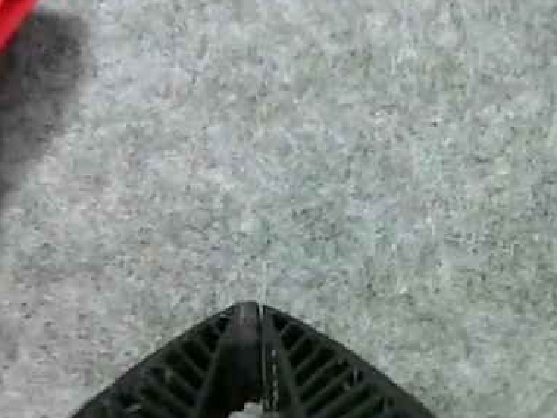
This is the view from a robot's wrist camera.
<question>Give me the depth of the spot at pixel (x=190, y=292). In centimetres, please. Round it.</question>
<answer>13 cm</answer>
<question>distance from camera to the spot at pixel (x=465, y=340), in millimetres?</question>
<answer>125 mm</answer>
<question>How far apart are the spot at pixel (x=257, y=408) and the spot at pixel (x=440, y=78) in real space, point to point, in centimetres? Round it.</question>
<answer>7 cm</answer>
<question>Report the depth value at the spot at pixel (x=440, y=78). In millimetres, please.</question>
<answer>128 mm</answer>
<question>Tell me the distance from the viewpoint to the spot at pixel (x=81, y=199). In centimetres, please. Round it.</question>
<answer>14 cm</answer>
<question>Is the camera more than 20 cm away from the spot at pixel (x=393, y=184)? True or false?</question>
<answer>false</answer>
